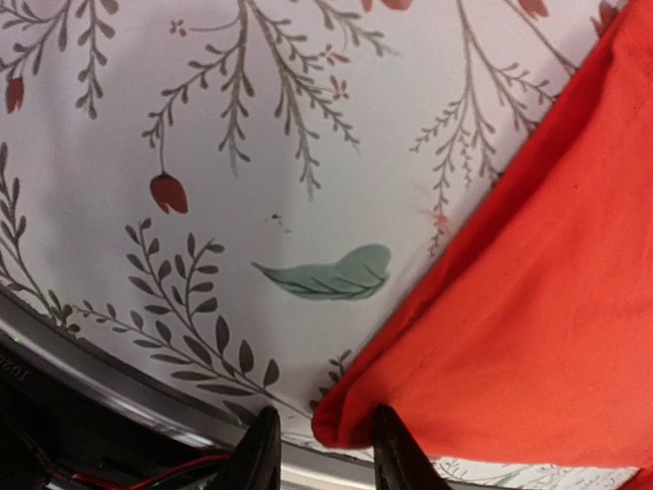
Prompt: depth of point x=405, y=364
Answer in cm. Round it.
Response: 9 cm.

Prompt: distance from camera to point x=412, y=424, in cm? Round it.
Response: 10 cm.

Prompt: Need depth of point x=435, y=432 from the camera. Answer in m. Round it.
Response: 0.10 m.

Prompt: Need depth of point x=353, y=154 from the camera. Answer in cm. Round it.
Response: 6 cm.

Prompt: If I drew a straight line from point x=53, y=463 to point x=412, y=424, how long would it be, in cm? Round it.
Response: 13 cm.

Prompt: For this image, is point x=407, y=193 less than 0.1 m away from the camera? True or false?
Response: True.

